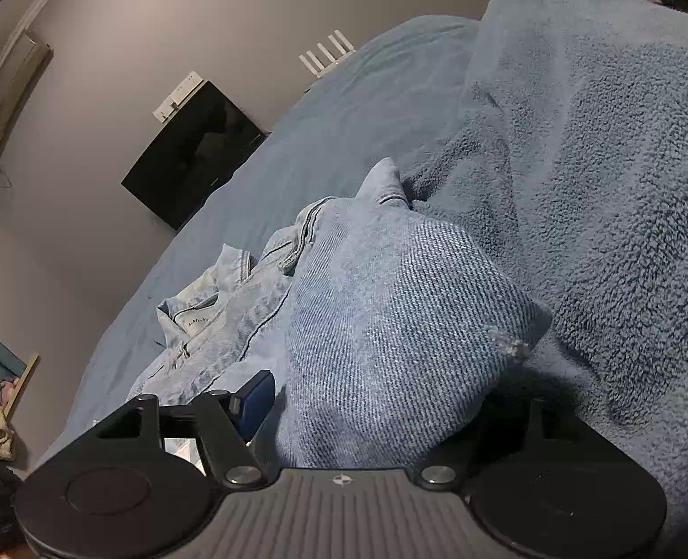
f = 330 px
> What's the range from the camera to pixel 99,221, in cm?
181.2 cm
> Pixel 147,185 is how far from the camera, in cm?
167.4 cm
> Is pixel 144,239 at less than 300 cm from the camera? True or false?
True
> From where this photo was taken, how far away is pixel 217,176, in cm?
177.6 cm
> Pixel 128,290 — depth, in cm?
205.7 cm
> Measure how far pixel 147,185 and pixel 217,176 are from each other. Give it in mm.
421 mm
